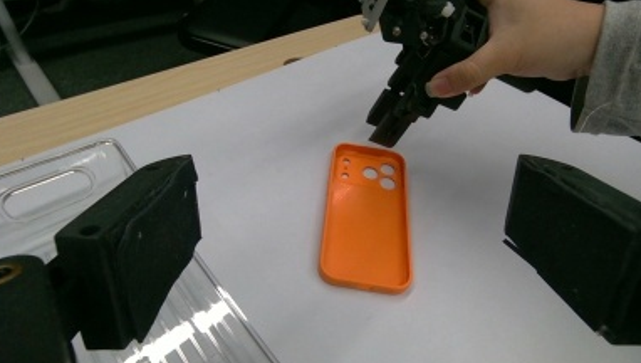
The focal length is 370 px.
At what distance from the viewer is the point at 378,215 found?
336 mm

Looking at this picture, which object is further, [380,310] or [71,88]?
[71,88]

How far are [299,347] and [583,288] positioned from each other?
211 millimetres

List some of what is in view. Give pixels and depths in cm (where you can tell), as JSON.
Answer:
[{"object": "phone case", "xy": [366, 219], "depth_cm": 33.1}, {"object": "clear tray", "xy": [51, 190]}]

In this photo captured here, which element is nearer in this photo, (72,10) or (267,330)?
(267,330)

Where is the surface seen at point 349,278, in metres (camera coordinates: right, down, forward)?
(0.023, 0.076, 0.290)

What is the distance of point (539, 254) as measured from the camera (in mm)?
85

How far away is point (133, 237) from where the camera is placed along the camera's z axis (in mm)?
69

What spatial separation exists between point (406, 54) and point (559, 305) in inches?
9.83

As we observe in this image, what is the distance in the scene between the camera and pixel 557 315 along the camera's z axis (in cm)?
29.2

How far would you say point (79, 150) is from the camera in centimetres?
24.9

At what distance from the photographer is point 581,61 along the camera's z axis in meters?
0.240

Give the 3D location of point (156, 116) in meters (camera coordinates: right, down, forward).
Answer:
(-0.172, -0.068, 0.386)

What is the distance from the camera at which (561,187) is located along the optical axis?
0.253ft

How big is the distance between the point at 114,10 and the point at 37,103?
777mm

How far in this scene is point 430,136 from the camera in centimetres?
42.6

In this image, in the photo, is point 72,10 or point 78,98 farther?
point 72,10

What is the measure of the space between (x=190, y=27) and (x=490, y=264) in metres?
0.942
